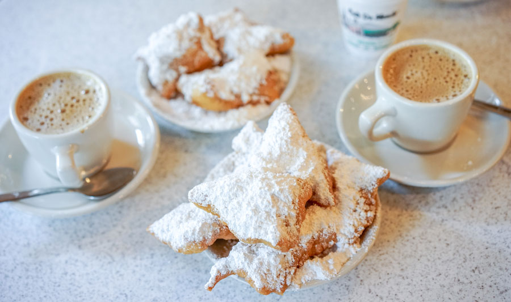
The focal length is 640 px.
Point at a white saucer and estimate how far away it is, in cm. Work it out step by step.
Pixel: (206, 117)
Endpoints: (149, 106), (289, 96)
Span in pixels = √((289 - 149)² + (106 - 96)²) = 140 px
Real span ≈ 13.5 cm
Distance = focal length · real span / span in pixels = 640 · 13.5 / 140 = 61.7 cm
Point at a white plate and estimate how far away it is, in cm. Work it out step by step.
Pixel: (347, 266)
Endpoints: (213, 262), (373, 243)
Span in pixels = √((373 - 213)² + (262 - 243)²) = 161 px
Real span ≈ 12.2 cm
Distance = focal length · real span / span in pixels = 640 · 12.2 / 161 = 48.5 cm
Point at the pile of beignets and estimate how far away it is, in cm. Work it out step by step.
Pixel: (275, 205)
Endpoints: (164, 242), (386, 169)
Span in pixels = √((386 - 164)² + (242 - 169)²) = 234 px
Real span ≈ 17.3 cm
Distance = focal length · real span / span in pixels = 640 · 17.3 / 234 = 47.3 cm
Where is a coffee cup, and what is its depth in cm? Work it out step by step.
Pixel: (421, 94)
Endpoints: (381, 140), (459, 48)
Span in pixels = √((459 - 381)² + (140 - 48)²) = 121 px
Real span ≈ 10.3 cm
Distance = focal length · real span / span in pixels = 640 · 10.3 / 121 = 54.5 cm
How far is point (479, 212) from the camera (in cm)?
53.1
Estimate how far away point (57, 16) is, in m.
0.768
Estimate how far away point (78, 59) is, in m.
0.709
